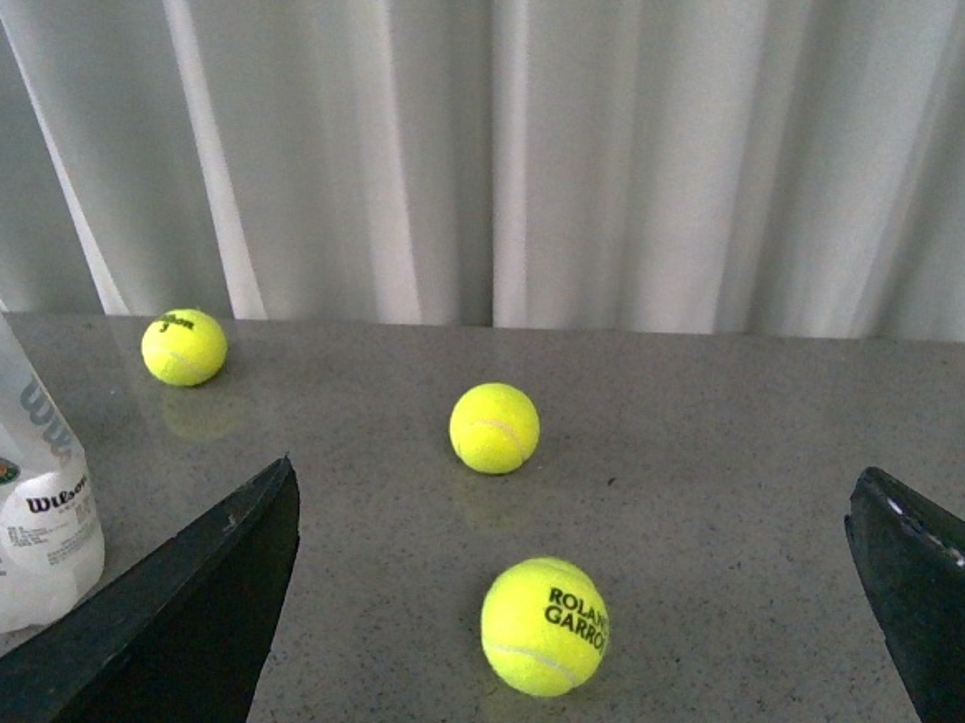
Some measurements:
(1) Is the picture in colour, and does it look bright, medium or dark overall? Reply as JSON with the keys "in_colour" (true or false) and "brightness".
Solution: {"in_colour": true, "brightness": "medium"}
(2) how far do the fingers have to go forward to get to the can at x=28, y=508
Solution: 17.3 centimetres
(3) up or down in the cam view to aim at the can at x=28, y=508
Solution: down
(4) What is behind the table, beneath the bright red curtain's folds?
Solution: The curtain behind the table is grey, not bright red, and nothing else can be seen behind the table.
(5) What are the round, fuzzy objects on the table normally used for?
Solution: They are tennis balls, used for playing tennis.
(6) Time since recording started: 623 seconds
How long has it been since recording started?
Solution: 623 seconds
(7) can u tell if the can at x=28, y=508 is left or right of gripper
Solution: left
